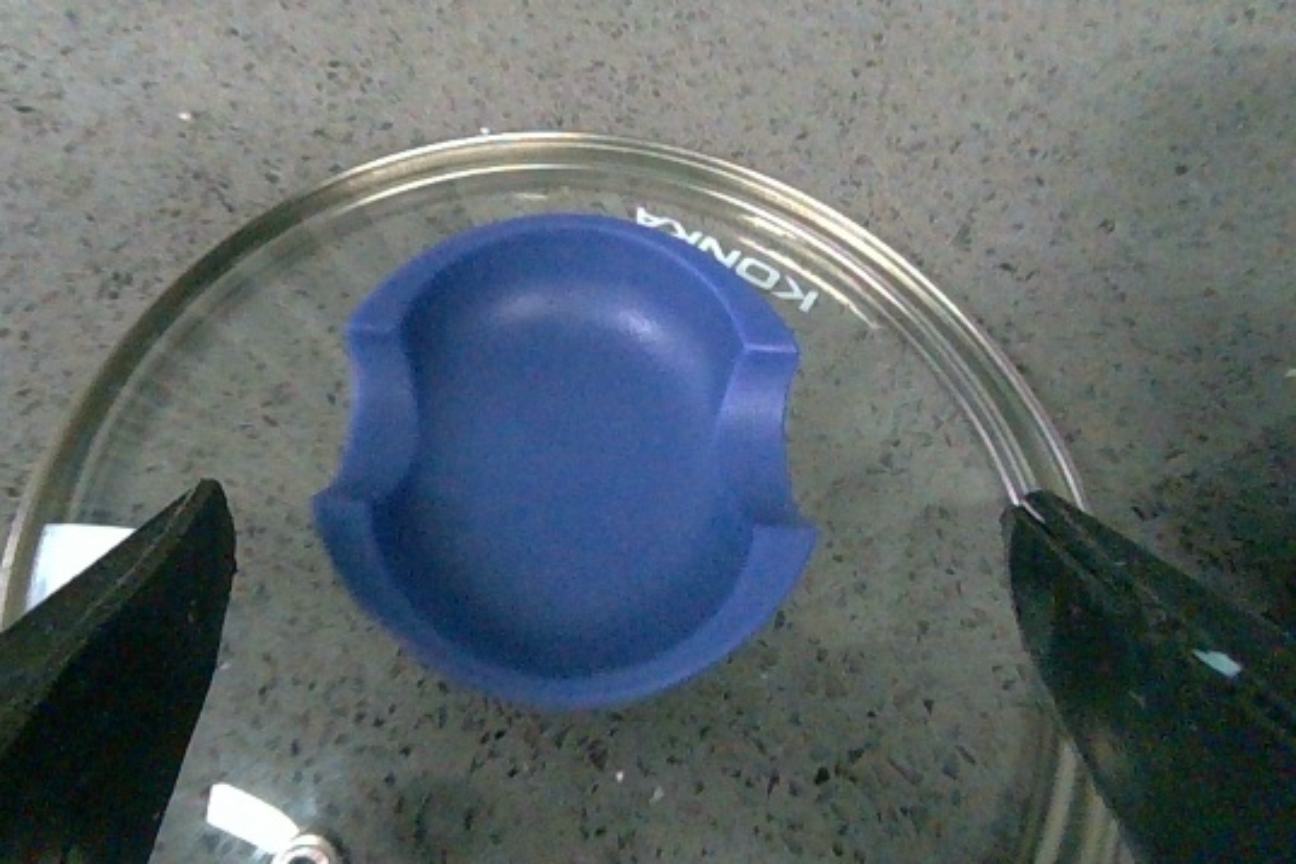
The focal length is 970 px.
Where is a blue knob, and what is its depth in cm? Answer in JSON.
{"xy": [563, 462], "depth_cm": 11.3}
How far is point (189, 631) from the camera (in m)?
0.090
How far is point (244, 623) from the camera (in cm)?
14.6
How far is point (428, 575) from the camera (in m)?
0.101
